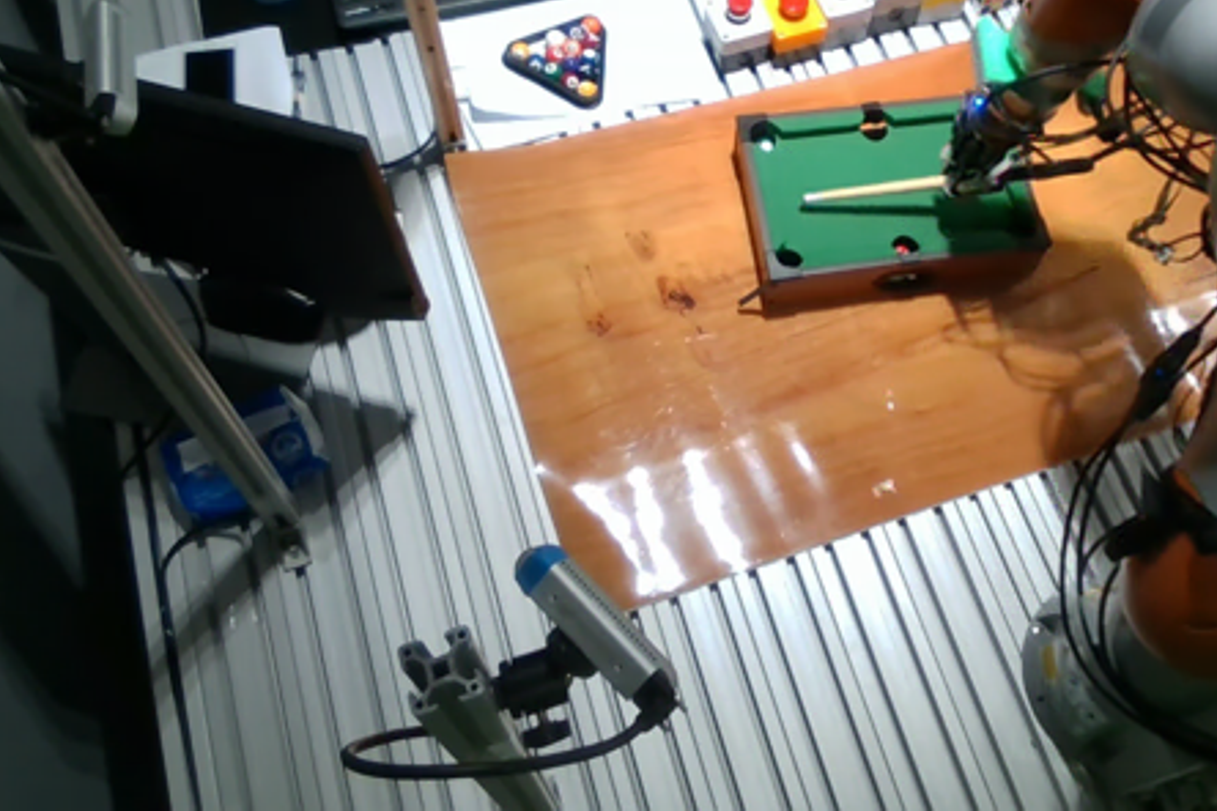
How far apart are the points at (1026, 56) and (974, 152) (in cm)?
17.4
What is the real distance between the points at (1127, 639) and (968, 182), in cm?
58.6
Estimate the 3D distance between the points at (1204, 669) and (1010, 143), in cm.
60.5
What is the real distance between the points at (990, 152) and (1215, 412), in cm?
49.9
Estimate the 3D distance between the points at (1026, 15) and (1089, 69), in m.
0.08
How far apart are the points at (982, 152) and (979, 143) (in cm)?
1.0
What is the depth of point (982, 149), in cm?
138.3
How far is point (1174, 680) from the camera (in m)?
0.99
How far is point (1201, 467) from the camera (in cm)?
95.0
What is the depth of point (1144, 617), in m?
0.97
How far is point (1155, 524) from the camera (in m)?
0.98
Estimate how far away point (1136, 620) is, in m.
0.98
